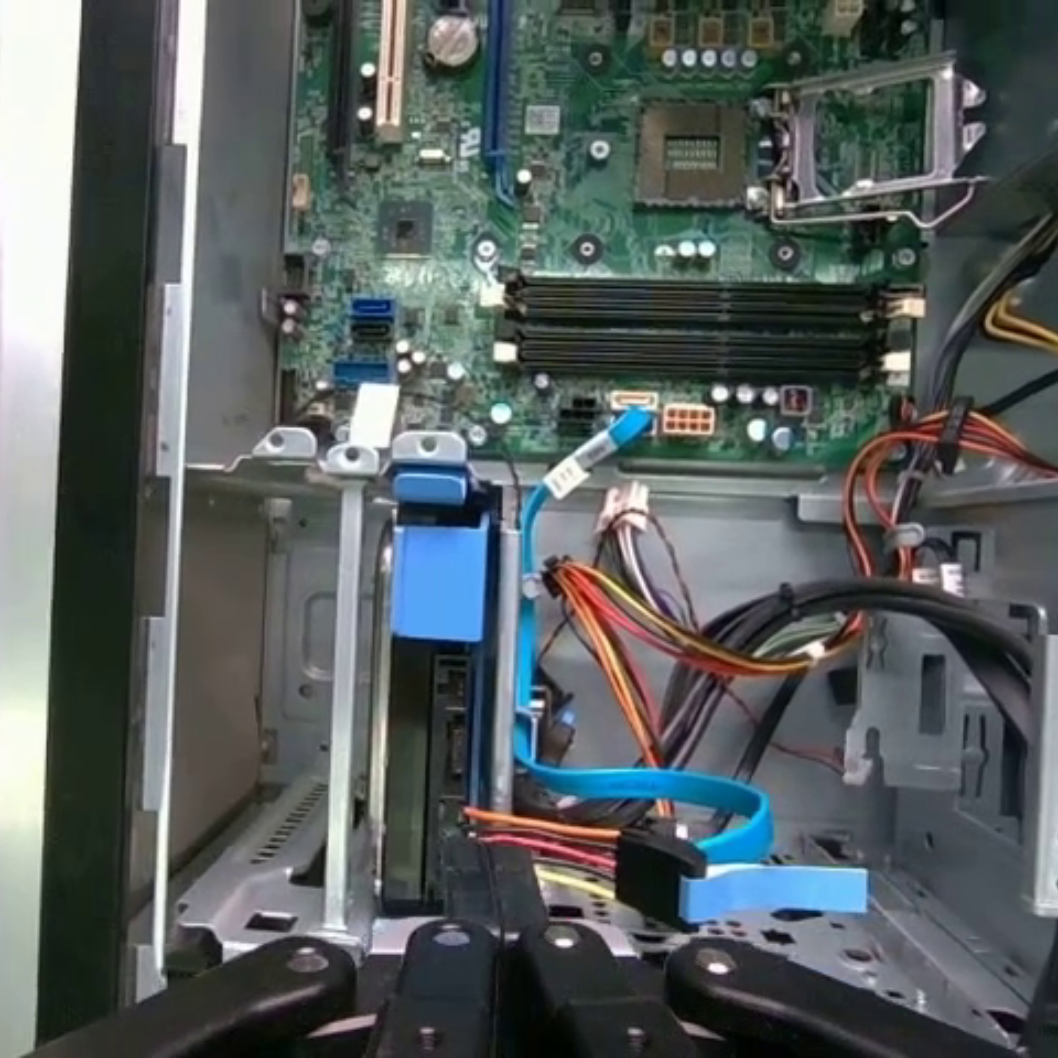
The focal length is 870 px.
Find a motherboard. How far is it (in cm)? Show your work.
Pixel: (538, 241)
Opposite edges: (290, 218), (920, 238)
Size in pixels = √((920 - 290)² + (238 - 218)²) = 630 px
Physical size ≈ 24.0 cm
Distance = focal length · physical size / size in pixels = 870 · 24.0 / 630 = 33.1 cm
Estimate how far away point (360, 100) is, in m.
0.340
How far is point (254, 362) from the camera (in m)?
0.323
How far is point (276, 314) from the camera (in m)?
0.343
